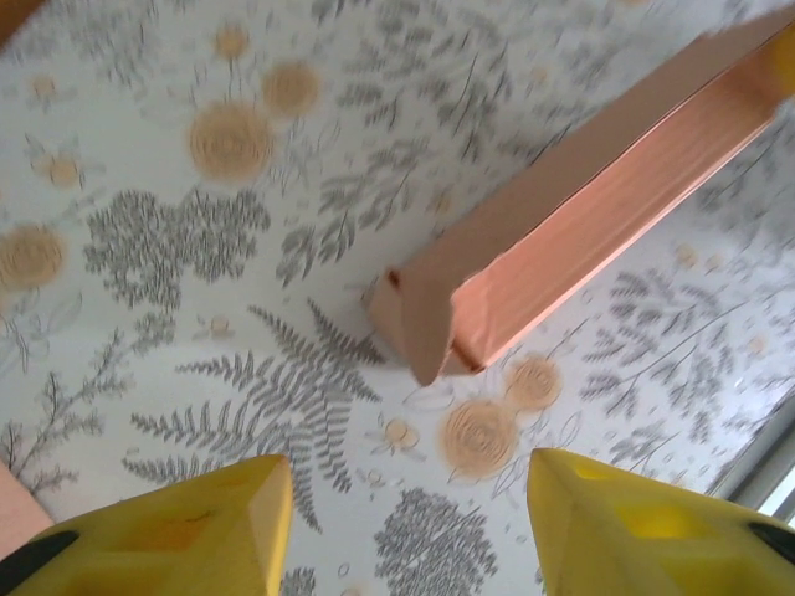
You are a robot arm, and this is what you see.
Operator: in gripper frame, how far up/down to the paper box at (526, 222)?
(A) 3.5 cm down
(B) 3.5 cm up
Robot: B
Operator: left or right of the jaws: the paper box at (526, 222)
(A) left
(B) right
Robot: B
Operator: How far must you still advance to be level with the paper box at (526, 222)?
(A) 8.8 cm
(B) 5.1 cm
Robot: B
